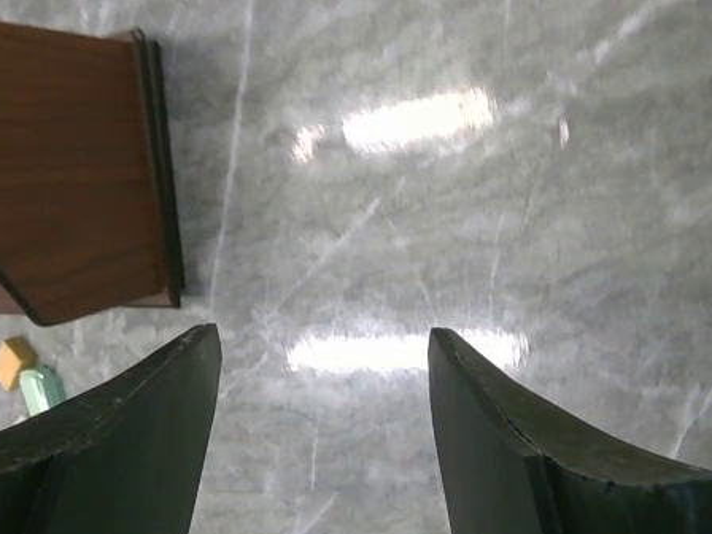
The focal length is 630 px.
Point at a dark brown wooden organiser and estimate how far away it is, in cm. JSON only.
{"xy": [32, 131], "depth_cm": 26.8}
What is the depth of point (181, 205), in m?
0.339
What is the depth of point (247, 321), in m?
0.332
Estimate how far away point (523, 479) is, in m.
0.068
